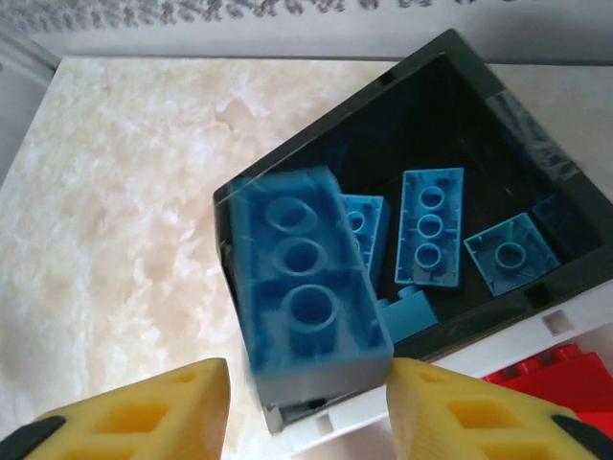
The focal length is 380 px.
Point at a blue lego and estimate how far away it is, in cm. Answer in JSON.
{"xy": [431, 211], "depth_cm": 20.3}
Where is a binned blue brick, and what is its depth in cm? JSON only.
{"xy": [318, 342], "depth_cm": 8.2}
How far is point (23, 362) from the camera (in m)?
0.37
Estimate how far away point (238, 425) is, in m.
0.25
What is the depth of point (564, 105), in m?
0.21
